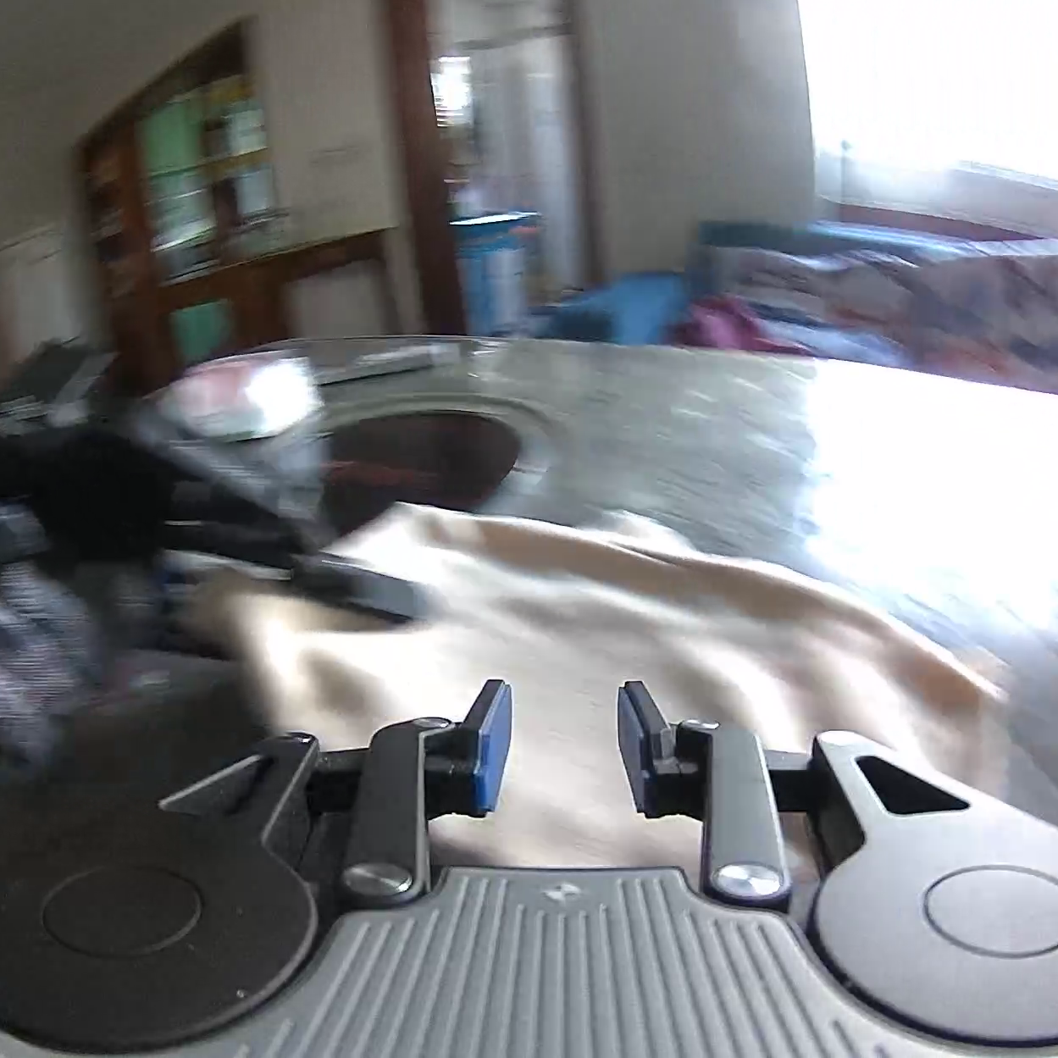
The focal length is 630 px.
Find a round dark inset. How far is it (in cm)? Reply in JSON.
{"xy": [442, 459], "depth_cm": 45.8}
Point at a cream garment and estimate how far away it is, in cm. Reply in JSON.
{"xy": [560, 612], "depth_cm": 25.4}
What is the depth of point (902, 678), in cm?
19.3
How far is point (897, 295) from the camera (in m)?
1.51
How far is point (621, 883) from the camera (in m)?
0.06
